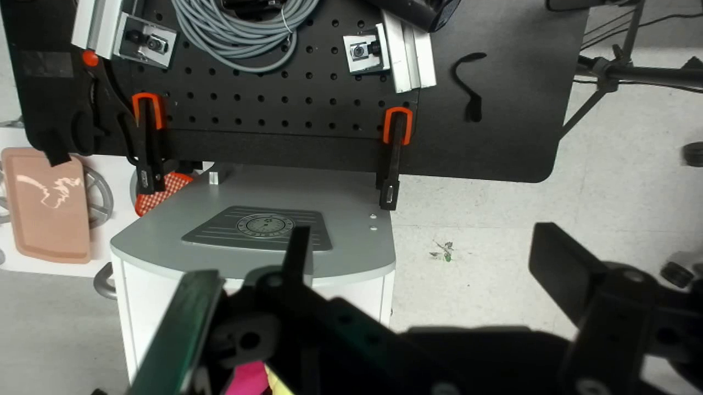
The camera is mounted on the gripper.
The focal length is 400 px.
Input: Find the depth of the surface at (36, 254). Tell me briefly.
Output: That's 774 millimetres.
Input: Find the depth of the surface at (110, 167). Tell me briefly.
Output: That's 744 millimetres.
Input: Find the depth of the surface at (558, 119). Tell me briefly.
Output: That's 429 millimetres.
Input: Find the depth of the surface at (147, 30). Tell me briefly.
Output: That's 399 millimetres.
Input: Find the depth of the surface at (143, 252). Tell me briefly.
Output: That's 333 millimetres.
